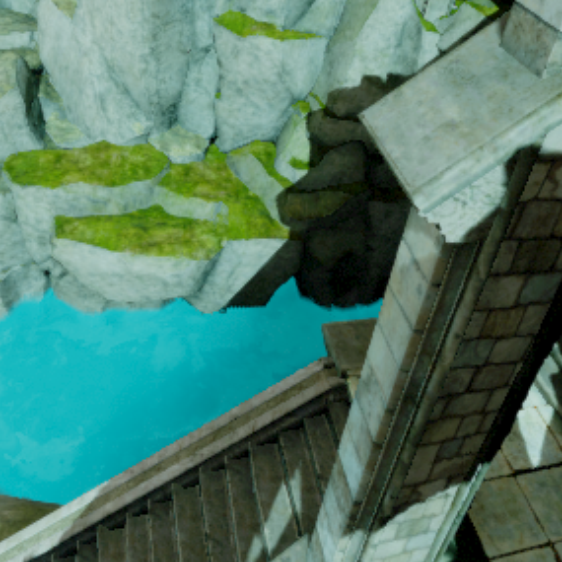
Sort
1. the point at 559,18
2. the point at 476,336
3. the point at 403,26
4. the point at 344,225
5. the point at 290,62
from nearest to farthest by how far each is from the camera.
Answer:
the point at 559,18 < the point at 476,336 < the point at 403,26 < the point at 290,62 < the point at 344,225

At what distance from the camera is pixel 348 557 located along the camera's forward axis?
6.37 metres

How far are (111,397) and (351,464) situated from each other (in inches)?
395

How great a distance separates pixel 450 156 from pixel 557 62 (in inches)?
29.3

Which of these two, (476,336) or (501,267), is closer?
(501,267)

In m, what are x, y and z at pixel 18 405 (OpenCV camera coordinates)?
(-5.38, 2.40, 14.42)

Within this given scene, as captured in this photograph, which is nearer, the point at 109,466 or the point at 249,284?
the point at 109,466

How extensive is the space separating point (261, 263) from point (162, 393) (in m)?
3.53

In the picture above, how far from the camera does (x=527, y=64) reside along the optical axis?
10.5 feet

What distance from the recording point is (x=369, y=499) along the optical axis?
5717 mm

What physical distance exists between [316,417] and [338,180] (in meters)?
7.22

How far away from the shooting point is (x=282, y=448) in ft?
28.5

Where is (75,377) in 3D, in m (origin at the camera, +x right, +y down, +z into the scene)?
(-4.44, 1.95, 15.05)

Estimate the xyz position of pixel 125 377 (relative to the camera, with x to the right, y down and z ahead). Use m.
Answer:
(-3.40, 1.98, 15.14)

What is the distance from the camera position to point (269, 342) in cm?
1643

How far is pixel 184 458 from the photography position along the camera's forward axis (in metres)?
9.22

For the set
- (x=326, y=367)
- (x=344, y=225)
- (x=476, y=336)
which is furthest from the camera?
(x=344, y=225)

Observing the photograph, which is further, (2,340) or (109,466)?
(2,340)

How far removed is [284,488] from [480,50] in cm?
643

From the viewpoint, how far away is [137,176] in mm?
14470

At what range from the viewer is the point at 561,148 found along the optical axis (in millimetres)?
3291

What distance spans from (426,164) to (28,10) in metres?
17.6

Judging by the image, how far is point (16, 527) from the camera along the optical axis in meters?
10.9
